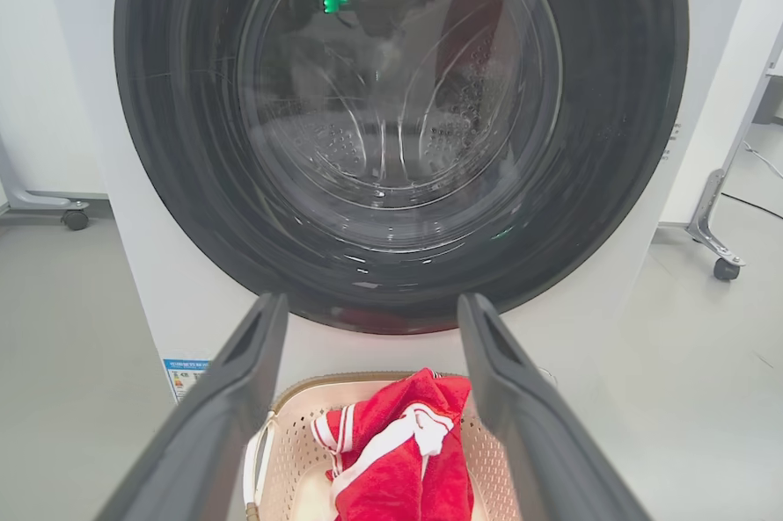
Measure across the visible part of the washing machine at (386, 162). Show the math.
Real size ≈ 56.8 cm
Edges: (99, 162), (679, 162)
Apparent size = 679 - 99 = 580 px
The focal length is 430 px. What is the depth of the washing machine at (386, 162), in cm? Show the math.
Depth = focal length × real size / apparent size = 430 × 56.8 / 580 = 42.1 cm
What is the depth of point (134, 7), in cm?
31.6
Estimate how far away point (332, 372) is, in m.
0.56
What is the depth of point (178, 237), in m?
0.45
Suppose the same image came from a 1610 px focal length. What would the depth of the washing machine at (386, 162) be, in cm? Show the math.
Depth = focal length × real size / apparent size = 1610 × 56.8 / 580 = 157.7 cm
